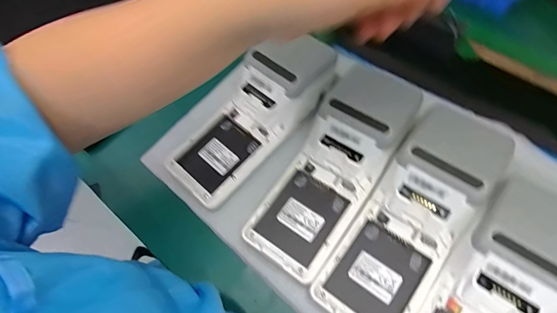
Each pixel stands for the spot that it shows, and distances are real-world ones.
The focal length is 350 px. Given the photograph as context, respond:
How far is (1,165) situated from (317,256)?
0.236 metres

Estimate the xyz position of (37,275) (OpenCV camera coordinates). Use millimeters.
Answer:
(-135, 66, 198)

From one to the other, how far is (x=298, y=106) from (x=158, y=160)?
0.161 metres

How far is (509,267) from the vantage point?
256mm

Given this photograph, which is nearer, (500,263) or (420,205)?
(500,263)

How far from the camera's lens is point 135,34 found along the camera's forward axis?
223 mm

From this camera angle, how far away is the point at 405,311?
283 millimetres

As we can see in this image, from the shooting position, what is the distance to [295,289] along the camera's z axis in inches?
12.28

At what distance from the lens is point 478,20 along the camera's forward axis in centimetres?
29.7

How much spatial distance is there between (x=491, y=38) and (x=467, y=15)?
0.028 m

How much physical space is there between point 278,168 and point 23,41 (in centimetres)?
23.1

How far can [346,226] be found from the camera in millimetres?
323

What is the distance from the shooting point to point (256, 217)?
0.337 meters

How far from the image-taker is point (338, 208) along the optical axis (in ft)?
1.099

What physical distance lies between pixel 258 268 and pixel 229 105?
175 mm

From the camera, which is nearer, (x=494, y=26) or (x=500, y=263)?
(x=500, y=263)

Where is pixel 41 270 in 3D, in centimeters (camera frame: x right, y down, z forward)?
(-13.6, 6.5, 20.4)

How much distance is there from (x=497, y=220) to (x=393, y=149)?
0.316 ft

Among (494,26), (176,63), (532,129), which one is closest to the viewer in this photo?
(176,63)

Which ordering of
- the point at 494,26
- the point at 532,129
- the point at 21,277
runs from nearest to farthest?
the point at 21,277 < the point at 494,26 < the point at 532,129

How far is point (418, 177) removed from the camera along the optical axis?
11.69 inches

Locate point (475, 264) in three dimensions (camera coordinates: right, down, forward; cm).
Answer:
(14.9, 8.2, 26.8)

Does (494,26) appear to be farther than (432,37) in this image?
No
